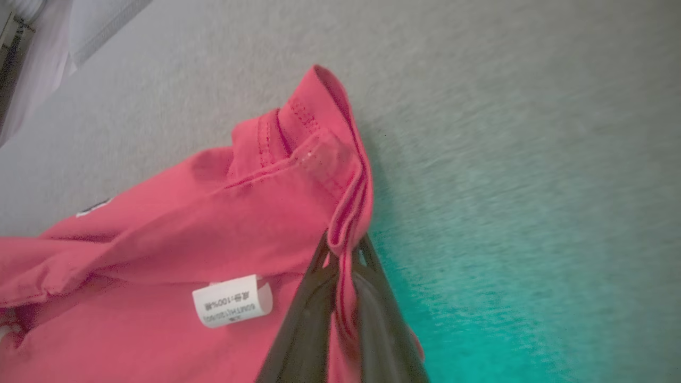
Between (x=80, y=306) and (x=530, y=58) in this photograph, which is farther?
(x=80, y=306)

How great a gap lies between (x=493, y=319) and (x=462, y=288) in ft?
0.045

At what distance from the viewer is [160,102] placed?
0.562 ft

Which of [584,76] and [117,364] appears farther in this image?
[117,364]

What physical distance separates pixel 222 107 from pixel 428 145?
0.116m

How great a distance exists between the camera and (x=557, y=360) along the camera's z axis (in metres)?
0.079

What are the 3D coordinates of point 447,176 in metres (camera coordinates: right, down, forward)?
(0.041, -0.014, 0.101)

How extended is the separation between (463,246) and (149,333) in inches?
6.05

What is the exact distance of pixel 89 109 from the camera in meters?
0.213

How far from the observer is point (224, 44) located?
16.2 centimetres

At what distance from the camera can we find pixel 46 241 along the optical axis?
16.0 centimetres

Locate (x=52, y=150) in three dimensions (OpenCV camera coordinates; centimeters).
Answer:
(-26.0, -5.7, 22.3)

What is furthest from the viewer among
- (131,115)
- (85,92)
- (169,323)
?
(85,92)

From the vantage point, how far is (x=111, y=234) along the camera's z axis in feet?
0.473

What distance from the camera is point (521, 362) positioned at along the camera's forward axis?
8.3 centimetres

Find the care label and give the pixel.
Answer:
[232, 300]

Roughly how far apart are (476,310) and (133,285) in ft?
0.555

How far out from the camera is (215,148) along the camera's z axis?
0.130 metres
